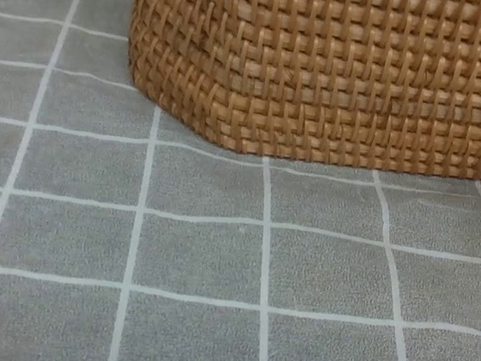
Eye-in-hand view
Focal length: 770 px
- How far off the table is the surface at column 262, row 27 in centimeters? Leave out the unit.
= 5.8
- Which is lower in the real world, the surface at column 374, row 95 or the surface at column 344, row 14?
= surface at column 374, row 95
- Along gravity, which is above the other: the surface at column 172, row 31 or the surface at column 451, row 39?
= surface at column 451, row 39
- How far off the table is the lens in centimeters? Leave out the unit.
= 20.1
